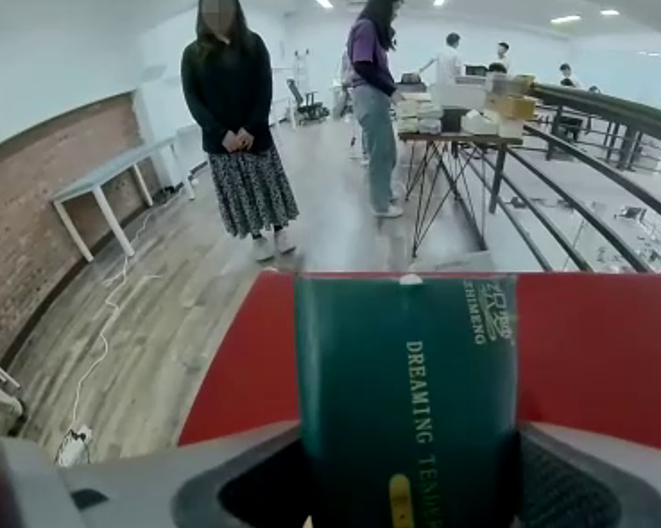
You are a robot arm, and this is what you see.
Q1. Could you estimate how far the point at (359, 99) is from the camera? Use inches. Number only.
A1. 60.8

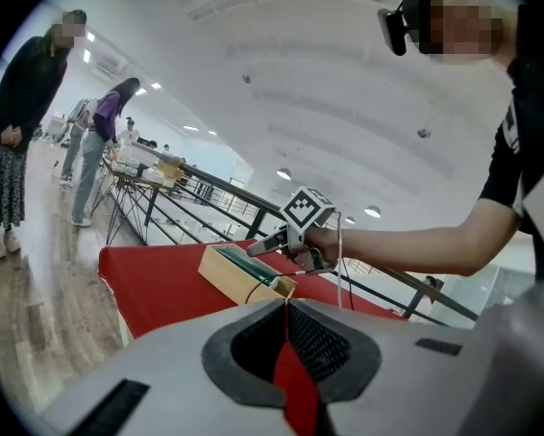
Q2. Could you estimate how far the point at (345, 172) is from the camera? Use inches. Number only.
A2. 168.5

